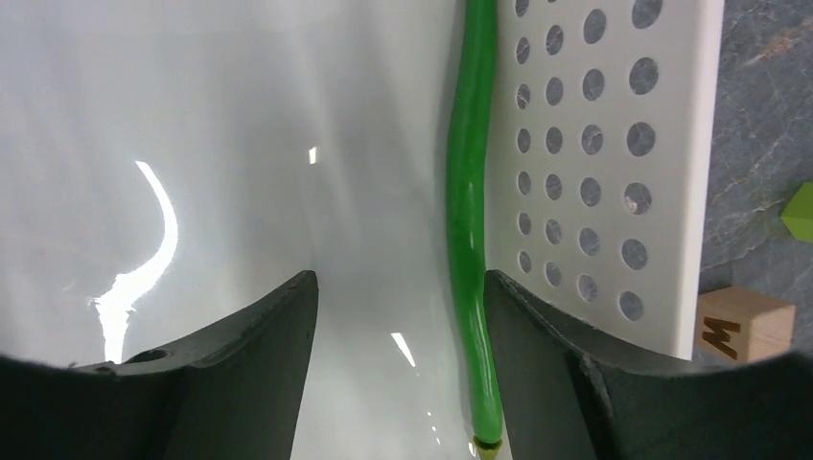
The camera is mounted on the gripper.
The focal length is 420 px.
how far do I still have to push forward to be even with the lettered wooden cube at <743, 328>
I'd say 0.8 cm.

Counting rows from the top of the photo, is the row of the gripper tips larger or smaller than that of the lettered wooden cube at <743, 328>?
The row number is smaller for the gripper tips.

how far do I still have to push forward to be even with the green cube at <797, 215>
I'd say 6.8 cm.

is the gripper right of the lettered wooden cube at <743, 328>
no

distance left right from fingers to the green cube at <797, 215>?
Maybe 21.7 cm to the right.

